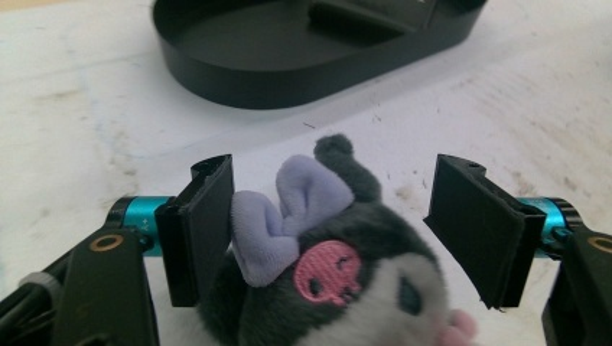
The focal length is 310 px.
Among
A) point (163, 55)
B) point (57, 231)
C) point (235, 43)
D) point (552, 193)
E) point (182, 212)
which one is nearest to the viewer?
point (182, 212)

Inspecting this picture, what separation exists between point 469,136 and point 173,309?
198 mm

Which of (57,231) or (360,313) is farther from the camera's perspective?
(57,231)

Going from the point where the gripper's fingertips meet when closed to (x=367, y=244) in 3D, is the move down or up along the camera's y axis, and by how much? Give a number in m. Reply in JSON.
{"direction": "down", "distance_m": 0.018}

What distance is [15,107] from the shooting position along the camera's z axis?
193 millimetres

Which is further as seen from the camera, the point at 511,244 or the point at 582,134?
the point at 582,134

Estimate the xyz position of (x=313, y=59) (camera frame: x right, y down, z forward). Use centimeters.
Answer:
(0.6, -8.8, 24.4)

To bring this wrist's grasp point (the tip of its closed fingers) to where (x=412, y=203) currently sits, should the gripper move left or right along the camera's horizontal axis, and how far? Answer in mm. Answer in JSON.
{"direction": "right", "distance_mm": 48}

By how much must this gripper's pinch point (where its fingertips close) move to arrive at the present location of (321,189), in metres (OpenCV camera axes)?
(-0.003, -0.001, 0.017)

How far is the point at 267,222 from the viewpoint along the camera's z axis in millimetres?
109

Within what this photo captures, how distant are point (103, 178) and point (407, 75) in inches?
8.52

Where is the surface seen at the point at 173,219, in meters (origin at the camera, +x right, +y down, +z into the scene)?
(-0.030, 0.011, 0.070)

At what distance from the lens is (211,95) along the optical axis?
204 millimetres

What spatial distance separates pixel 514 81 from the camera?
0.248 metres

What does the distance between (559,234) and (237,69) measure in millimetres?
165

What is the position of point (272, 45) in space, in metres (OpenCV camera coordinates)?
(-0.028, -0.103, 0.251)

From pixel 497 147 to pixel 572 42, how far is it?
0.620ft

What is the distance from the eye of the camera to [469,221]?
87 millimetres

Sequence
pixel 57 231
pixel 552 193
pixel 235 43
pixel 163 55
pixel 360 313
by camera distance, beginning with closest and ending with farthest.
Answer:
pixel 360 313 < pixel 57 231 < pixel 552 193 < pixel 163 55 < pixel 235 43

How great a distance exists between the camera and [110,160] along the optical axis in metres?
0.174

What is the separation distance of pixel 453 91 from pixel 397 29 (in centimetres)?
6.9

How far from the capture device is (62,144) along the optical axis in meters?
0.179

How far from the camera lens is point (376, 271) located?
0.336 ft

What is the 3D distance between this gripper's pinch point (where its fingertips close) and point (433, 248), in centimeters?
7.3

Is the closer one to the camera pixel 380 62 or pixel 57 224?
pixel 57 224

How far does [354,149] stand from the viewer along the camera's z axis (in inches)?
7.57

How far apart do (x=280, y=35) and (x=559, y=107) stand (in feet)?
0.731
